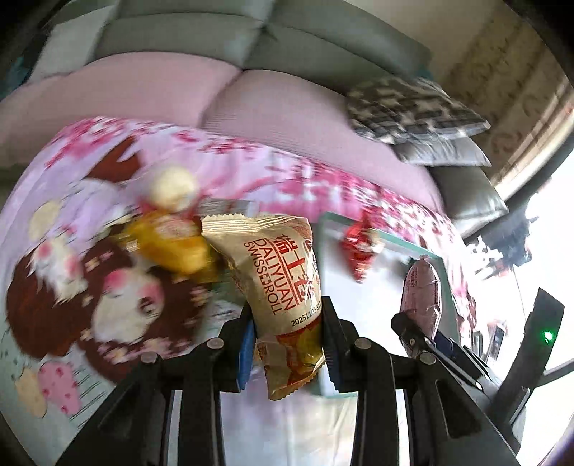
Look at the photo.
Operator: Depth estimate for the pink floral cloth at (x=323, y=179), please. (in centimeters) Leave out the unit.
Robot: 37.3
Operator: Which is the far one, the beige Swiss roll packet at (x=283, y=287) or the purple packet at (x=422, y=287)?
Robot: purple packet
Operator: The red packet at (x=359, y=251) or point (x=313, y=386): which one is farther away from the camera?
Robot: red packet at (x=359, y=251)
Operator: what depth is the yellow packet at (x=172, y=244) at
(in centimeters) Leave out the unit.
Robot: 18.3
Operator: in the picture how much farther away point (x=387, y=185) is than point (x=330, y=258)
(in centimeters) Leave out the unit.
Robot: 17.5
Operator: How far is point (x=366, y=115) beyond point (x=245, y=318) as seen from the camera, in centimeters? Leave out the unit.
Robot: 40.4
Operator: the depth at point (x=222, y=242), in centimeters? Leave out the unit.
Robot: 9.6
Operator: Tell me how far into the scene point (x=234, y=380) sits, measured from the camera. (in centimeters) Leave out the unit.
Robot: 6.6
